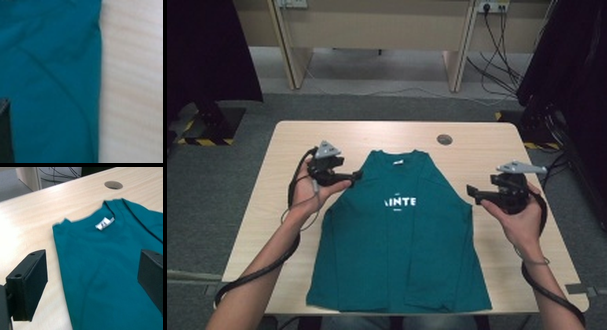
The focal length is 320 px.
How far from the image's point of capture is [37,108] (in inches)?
8.75

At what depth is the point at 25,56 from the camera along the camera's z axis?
25.3cm

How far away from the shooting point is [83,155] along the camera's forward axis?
0.189m

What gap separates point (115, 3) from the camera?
1.002 feet

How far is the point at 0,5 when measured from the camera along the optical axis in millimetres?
302

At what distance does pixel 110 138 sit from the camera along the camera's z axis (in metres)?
0.210

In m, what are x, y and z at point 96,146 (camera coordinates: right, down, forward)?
(0.010, 0.041, 0.200)

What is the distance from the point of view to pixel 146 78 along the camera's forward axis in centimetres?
24.2

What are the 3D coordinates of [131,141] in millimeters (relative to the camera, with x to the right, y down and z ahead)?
(33, 40, 207)

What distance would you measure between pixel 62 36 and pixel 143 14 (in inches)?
3.20

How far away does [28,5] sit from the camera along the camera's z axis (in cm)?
29.7

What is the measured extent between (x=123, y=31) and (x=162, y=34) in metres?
0.033

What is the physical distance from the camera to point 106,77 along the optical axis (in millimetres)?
245

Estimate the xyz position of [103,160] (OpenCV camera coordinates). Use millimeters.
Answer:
(14, 50, 200)
